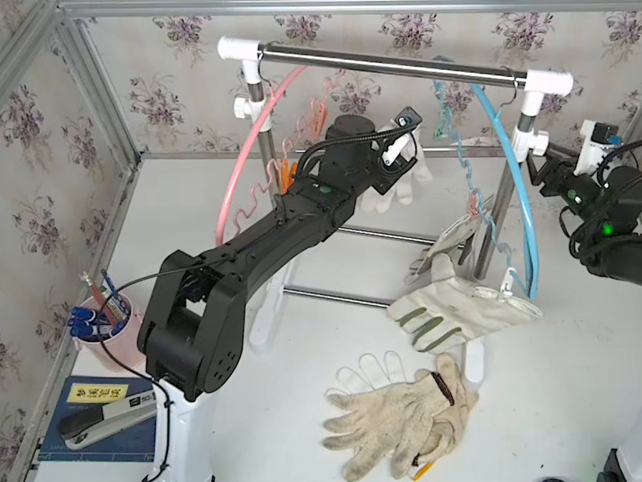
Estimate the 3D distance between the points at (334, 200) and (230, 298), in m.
0.224
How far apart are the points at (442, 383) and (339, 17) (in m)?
0.712
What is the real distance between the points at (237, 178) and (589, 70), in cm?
82.7
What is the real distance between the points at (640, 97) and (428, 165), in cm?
56.2
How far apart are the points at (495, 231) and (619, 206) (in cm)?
19.2
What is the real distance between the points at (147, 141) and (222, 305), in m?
0.862
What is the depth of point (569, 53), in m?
1.094
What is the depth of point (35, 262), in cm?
94.0
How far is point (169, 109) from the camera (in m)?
1.187
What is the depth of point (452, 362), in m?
0.893
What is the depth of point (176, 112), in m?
1.190
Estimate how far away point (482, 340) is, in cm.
89.5
